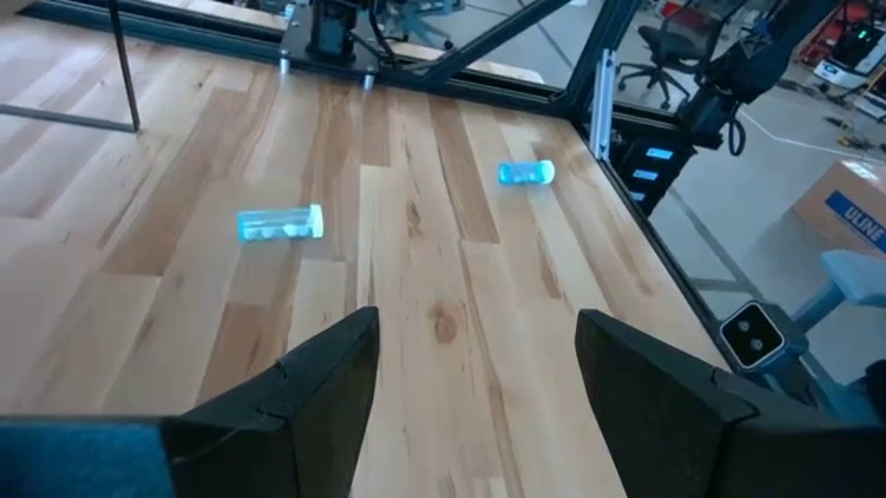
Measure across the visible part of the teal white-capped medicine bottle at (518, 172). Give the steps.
Physical span ≈ 6.6 cm
Edges: (498, 173), (554, 171)
Span in pixels = √((554 - 498)² + (173 - 171)²) = 56 px
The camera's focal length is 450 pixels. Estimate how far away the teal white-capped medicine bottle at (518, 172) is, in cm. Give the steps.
Distance = focal length · physical span / span in pixels = 450 · 6.6 / 56 = 53.0 cm
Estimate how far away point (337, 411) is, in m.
0.074
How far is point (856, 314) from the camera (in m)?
2.095
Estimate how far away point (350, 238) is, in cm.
37.9
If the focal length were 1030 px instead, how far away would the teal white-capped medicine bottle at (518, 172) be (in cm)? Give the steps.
Distance = focal length · physical span / span in pixels = 1030 · 6.6 / 56 = 121.4 cm
